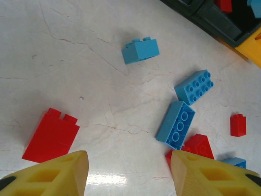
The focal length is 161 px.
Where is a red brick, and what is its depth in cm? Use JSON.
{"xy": [51, 135], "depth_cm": 13.2}
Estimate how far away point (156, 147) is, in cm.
22.9
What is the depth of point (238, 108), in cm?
34.4
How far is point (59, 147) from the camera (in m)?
0.135
